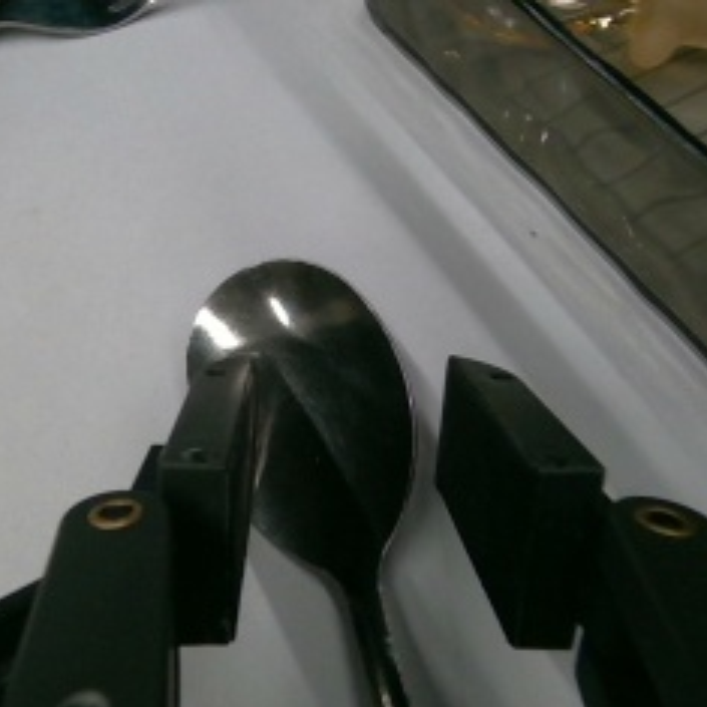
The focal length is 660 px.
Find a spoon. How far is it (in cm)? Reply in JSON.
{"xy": [284, 314], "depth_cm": 9.9}
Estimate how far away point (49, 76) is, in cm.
15.9
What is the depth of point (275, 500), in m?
0.093
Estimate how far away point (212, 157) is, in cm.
14.4
